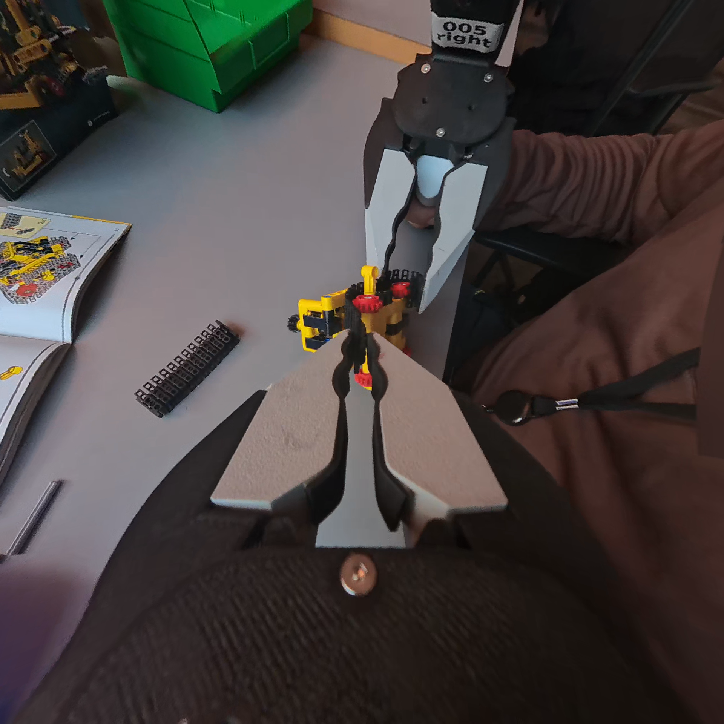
Question: Nearer to camera: the point at [127, 299], or the point at [372, 167]? Use a full sentence.
Answer: Looking at the point at [127, 299] and the point at [372, 167], what sits nearer the lens is the point at [372, 167].

Question: Need depth of the point at [366, 722] from the camera. Use a full sentence.
Answer: The point at [366, 722] has a depth from the camera of 3.7 cm.

Question: Figure out whether the point at [361, 297] or the point at [720, 114] is nearer the camera. Use a full sentence.
Answer: The point at [720, 114] and the point at [361, 297] differ in depth, and the closer of them is the point at [361, 297].

Question: Camera-to-point at [215, 86] range? Use a full sentence.
Answer: The z-distance from the camera to the point at [215, 86] is 30.7 cm.

Question: Would the point at [580, 464] be more than 12 cm from the camera in this shot?
Answer: Yes

Question: How far from the point at [361, 297] is the point at [366, 722]? Use a full sentence.
Answer: The point at [366, 722] and the point at [361, 297] are 15.6 cm apart.

